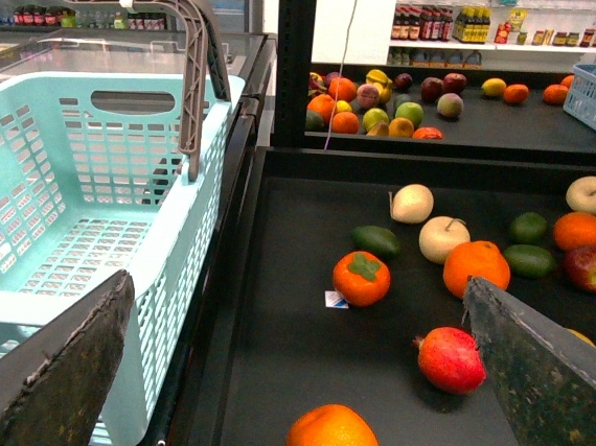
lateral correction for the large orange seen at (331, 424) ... Right: 6.1 cm
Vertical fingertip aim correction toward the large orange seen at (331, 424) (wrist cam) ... Down
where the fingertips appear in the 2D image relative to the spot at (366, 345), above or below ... Above
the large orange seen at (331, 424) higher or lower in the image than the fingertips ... Lower
